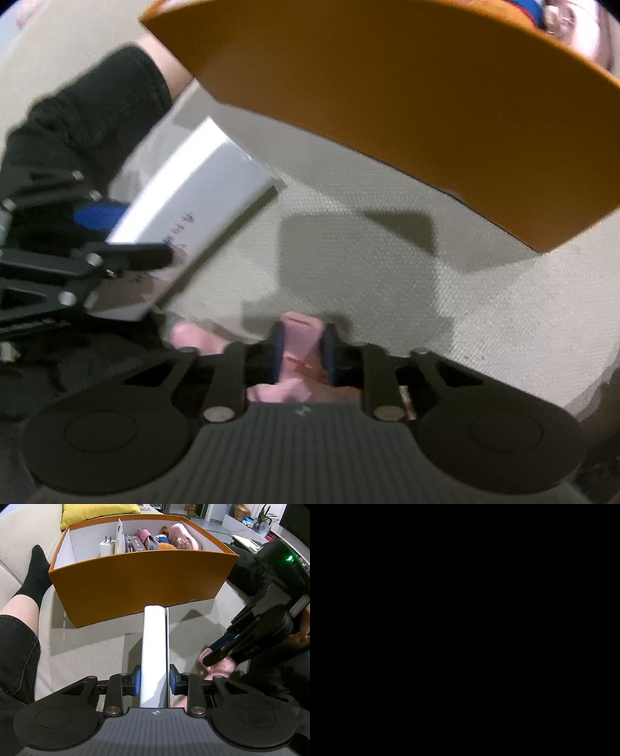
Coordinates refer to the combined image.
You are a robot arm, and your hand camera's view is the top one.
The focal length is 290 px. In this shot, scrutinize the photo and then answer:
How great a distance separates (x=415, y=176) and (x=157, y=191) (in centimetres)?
15.2

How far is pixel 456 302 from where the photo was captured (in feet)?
0.453

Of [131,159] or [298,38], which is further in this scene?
[131,159]

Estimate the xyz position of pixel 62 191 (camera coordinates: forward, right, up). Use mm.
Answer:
(128, -152, 45)

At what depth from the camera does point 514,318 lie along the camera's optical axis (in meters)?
0.123

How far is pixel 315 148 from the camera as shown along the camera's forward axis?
7.47 inches

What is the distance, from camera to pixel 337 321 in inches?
6.32

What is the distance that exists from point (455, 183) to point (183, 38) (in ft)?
0.677

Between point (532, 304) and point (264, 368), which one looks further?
point (532, 304)

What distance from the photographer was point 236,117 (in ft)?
0.745

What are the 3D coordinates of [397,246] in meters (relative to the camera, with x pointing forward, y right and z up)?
(0.156, 0.052, 0.009)

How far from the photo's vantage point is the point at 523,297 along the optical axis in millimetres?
124

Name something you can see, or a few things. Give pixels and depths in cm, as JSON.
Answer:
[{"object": "orange box", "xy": [387, 96], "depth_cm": 11.2}]

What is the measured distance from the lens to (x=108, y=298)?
0.143 m

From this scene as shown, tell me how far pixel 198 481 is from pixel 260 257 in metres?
0.159

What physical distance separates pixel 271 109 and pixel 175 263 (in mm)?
133

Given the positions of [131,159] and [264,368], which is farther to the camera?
[131,159]

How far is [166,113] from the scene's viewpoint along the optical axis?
27.9 centimetres
